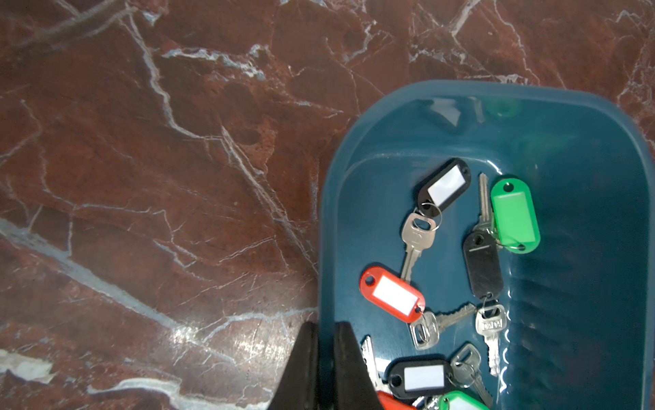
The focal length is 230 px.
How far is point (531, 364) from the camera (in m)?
0.159
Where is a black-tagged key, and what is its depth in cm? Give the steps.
Position in the image: (481, 251)
Edges: (476, 230), (490, 300)
Apparent size = √((490 − 476)² + (300 − 230)²) = 71 px
Actual size ≈ 5.0 cm
Depth = focal length × actual size ÷ apparent size = 230 × 5.0 ÷ 71 = 16.2 cm
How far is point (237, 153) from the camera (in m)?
0.138
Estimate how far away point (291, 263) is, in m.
0.146
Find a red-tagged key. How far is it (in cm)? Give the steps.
Position in the image: (385, 289)
Edges: (383, 308), (401, 279)
Apparent size = √((401 − 383)² + (308 − 279)²) = 34 px
Actual size ≈ 2.2 cm
Depth = focal length × actual size ÷ apparent size = 230 × 2.2 ÷ 34 = 14.9 cm
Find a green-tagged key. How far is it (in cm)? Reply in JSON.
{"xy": [519, 236], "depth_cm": 15.3}
